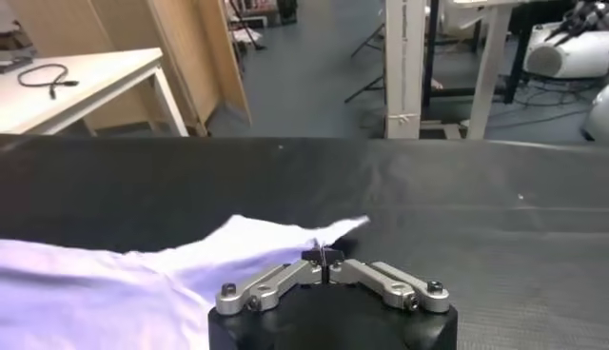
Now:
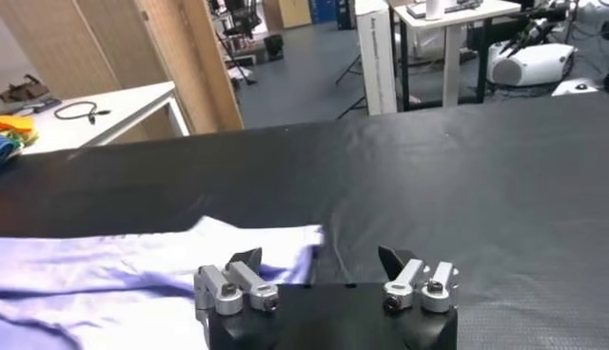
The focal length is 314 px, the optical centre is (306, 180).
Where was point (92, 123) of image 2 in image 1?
[52, 97]
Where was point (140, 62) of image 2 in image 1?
[132, 18]
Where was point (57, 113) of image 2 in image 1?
[21, 77]
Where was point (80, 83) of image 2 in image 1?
[67, 36]
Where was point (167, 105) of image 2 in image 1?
[153, 76]
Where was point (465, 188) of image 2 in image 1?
[568, 334]
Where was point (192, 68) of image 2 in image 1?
[193, 29]
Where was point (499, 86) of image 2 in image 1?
[533, 76]
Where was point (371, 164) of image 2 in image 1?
[399, 238]
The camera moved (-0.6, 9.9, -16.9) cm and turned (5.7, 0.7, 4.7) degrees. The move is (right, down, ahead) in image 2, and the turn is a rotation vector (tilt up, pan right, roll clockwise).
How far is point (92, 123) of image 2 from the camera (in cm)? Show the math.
Same point in image 1: (52, 97)
Lens distortion: small
Corrected for the turn = (52, 97) rotated by (-5.7, -0.7, -4.7) degrees = (46, 150)
Shift in x = 46 - 92 = -46 px
Pixels from centre = 46 - 306 = -260 px
Depth = (focal length * move right - pixels from centre * move ahead) / shift = (314 * (-0.6) - (-260) * (-16.9)) / (-46) = (-188.4 - 4394) / (-46) = -4582.4 / (-46) = 99.6 cm
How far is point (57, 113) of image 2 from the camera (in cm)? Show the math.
Same point in image 1: (21, 77)
Lens distortion: small
Corrected for the turn = (21, 77) rotated by (-5.7, -0.7, -4.7) degrees = (15, 133)
Shift in x = 15 - 57 = -42 px
Pixels from centre = 15 - 306 = -291 px
Depth = (focal length * move right - pixels from centre * move ahead) / shift = (314 * (-0.6) - (-291) * (-16.9)) / (-42) = (-188.4 - 4917.9) / (-42) = -5106.3 / (-42) = 121.6 cm
